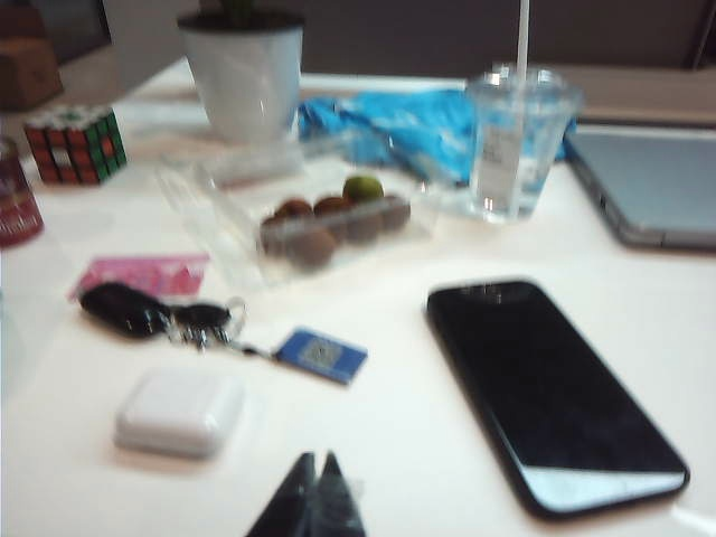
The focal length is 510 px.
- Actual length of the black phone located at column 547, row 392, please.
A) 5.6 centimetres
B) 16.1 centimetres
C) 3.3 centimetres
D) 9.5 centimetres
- B
